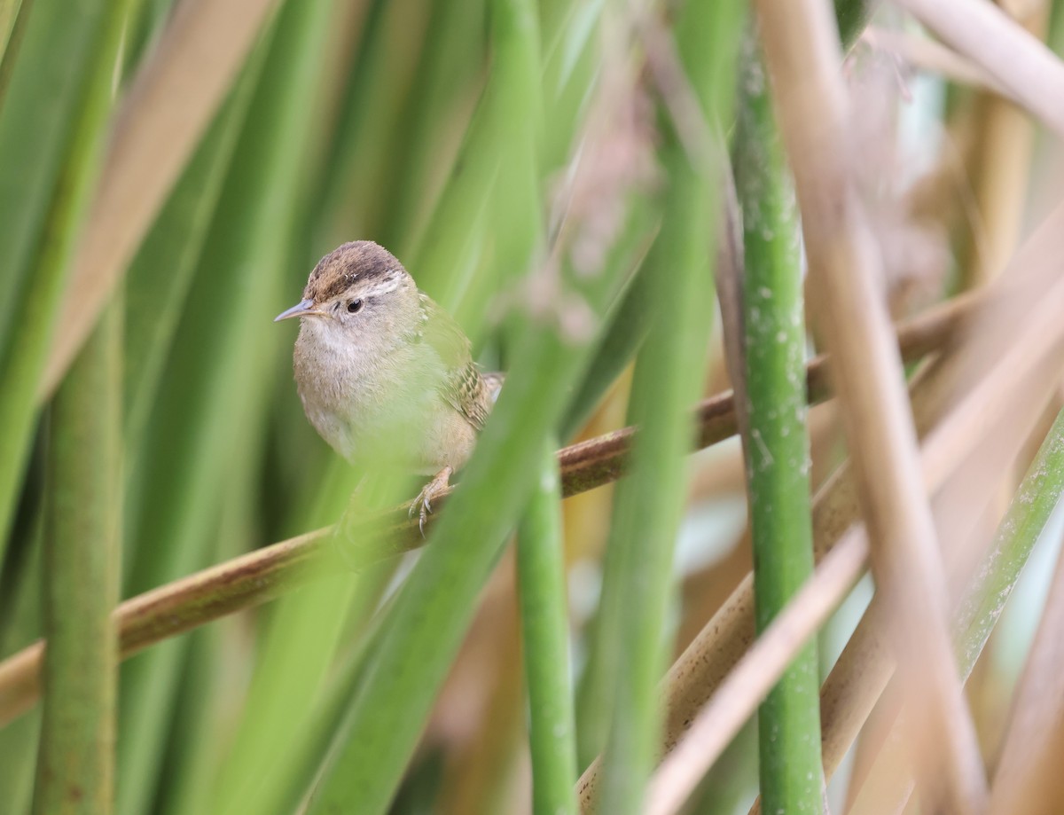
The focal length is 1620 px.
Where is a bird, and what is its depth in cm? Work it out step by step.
Pixel: (387, 371)
Endpoints: (325, 255), (447, 488)
Size in pixels = √((447 − 325)² + (488 − 255)²) = 263 px
True size ≈ 5.2 cm
Depth = focal length × true size / size in pixels = 1620 × 5.2 / 263 = 32.0 cm
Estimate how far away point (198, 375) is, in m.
0.295
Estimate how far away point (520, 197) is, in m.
0.202
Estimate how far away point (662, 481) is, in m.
0.199
